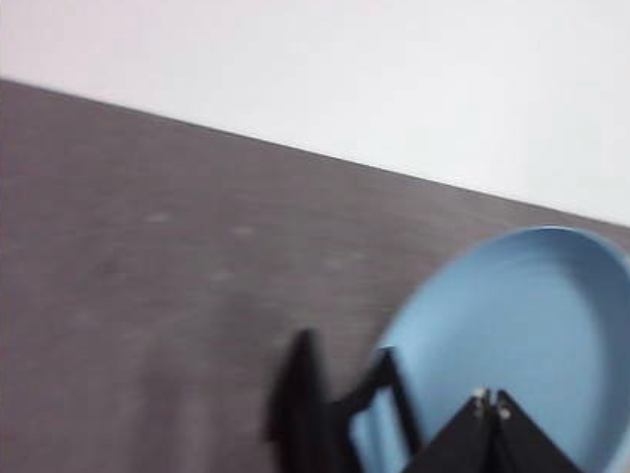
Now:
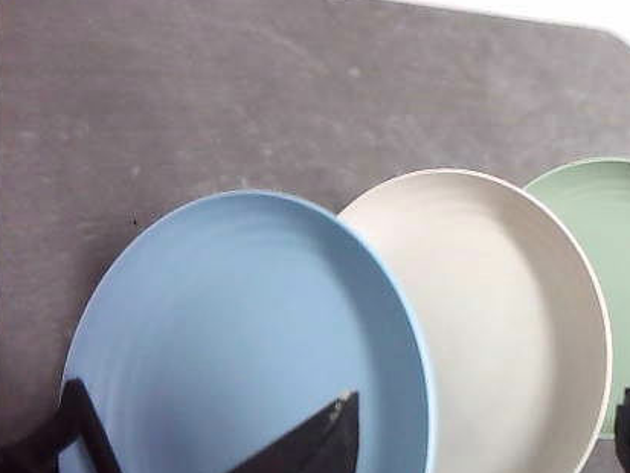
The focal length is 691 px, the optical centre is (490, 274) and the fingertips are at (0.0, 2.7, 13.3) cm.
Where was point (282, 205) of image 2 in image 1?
[564, 239]
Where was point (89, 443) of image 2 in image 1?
[397, 394]
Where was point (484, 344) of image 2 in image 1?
out of view
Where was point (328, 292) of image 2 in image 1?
[582, 319]
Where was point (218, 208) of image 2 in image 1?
[514, 241]
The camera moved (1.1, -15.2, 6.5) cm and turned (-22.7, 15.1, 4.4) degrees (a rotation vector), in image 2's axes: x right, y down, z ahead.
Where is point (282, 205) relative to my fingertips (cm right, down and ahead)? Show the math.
Same point in image 1: (564, 239)
Lens distortion: small
With the camera's turn undone = (564, 239) rotated by (22.7, -15.1, -4.4) degrees = (361, -59)
Parallax in y = -59 − 205 = -264 px
Pixels from centre = -59 − 274 = -333 px
Depth = (focal length × move down − pixels from centre × move ahead) / parallax = (691 × (-15.2) − (-333) × 6.5) / (-264) = (-10503.2 − (-2164.5)) / (-264) = -8338.7 / (-264) = 31.6 cm
Right of the camera = (x − centre x) × depth / focal length = (282 − 490) × 31.6 / 691 = -9.5 cm
Down from the camera = (y − centre y) × depth / focal length = (205 − 274) × 31.6 / 691 = -3.2 cm
From the fingertips = (right, down, depth) − fingertips = (-9.5, -3.2, 31.6) − (0.0, 2.7, 13.3) = (-9.5, -5.9, 18.3) cm
Would the fingertips close on that exact spot? no
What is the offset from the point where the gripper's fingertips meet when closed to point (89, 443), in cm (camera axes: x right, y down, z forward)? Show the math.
Same point in image 1: (397, 394)
Lens distortion: small
With the camera's turn undone = (397, 394) rotated by (22.7, -15.1, -4.4) degrees = (196, 129)
Parallax in y = 129 − 443 = -314 px
Pixels from centre = 129 − 274 = -145 px
Depth = (focal length × move down − pixels from centre × move ahead) / parallax = (691 × (-15.2) − (-145) × 6.5) / (-314) = (-10503.2 − (-942.5)) / (-314) = -9560.7 / (-314) = 30.4 cm
Right of the camera = (x − centre x) × depth / focal length = (89 − 490) × 30.4 / 691 = -17.6 cm
Down from the camera = (y − centre y) × depth / focal length = (443 − 274) × 30.4 / 691 = 7.4 cm
From the fingertips = (right, down, depth) − fingertips = (-17.6, 7.4, 30.4) − (0.0, 2.7, 13.3) = (-17.6, 4.7, 17.1) cm
Would the fingertips close on that exact spot? no
